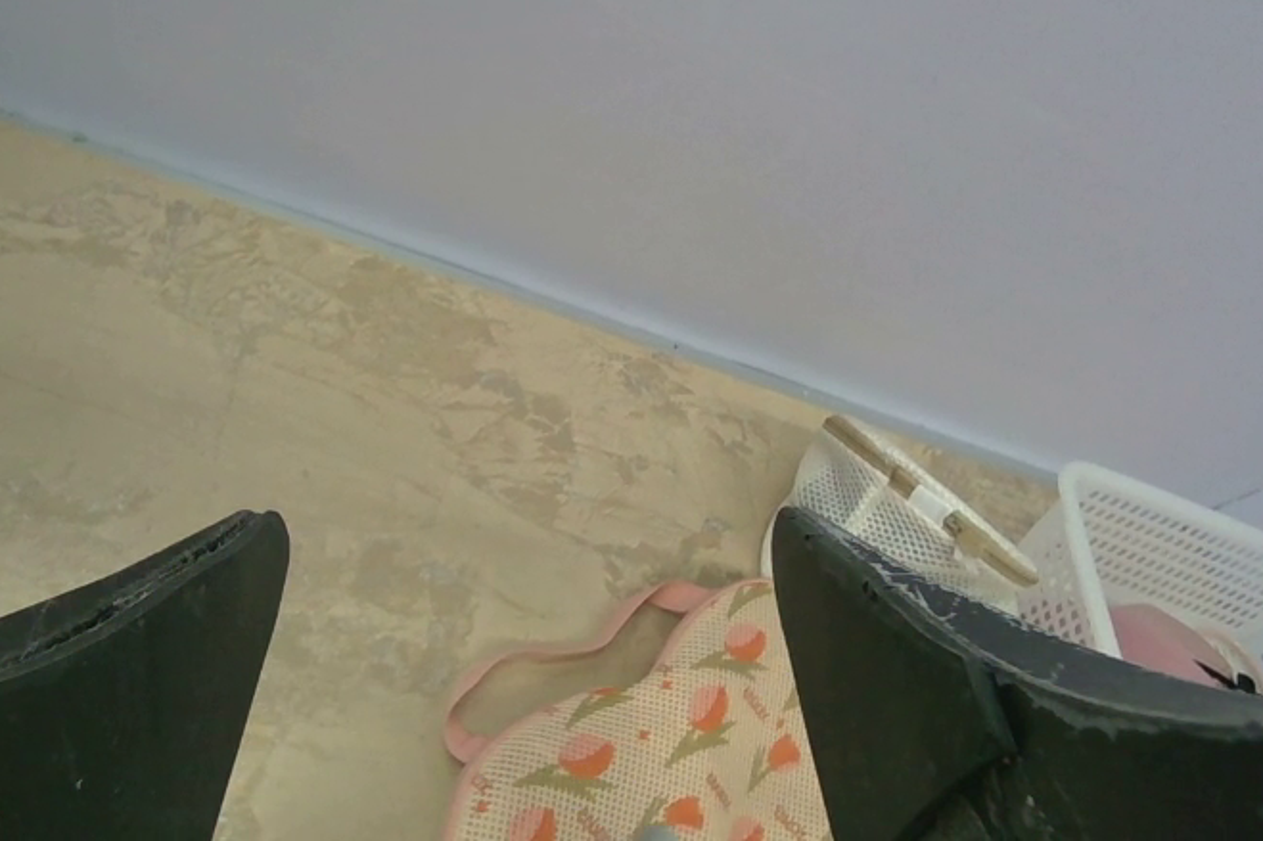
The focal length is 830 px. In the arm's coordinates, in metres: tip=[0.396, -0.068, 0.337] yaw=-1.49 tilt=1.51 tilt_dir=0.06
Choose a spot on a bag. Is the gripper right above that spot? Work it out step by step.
Bag: at (665, 759)
Where the gripper would land: (285, 829)
Gap right in the image: about 0.173 m
Gap up in the image: about 0.035 m
Image right, in the arm's axes = (cos(yaw), sin(yaw)) = (cos(-1.49), sin(-1.49)) = (0.081, -0.997)
Image up, in the arm's axes = (-sin(yaw), cos(yaw)) = (0.997, 0.081)
Move = gap right * image right + gap up * image up = 0.173 * (0.081, -0.997) + 0.035 * (0.997, 0.081) = (0.049, -0.170) m
New position = tip + move = (0.396, -0.068) + (0.049, -0.170) = (0.445, -0.238) m
Length of the move = sqrt(0.049^2 + (-0.170)^2) = 0.177 m
Lined up (within 0.02 m)? 0.177 >= 0.02, so no
